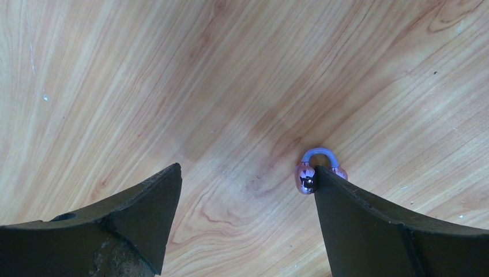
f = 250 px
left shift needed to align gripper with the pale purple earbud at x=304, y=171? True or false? false
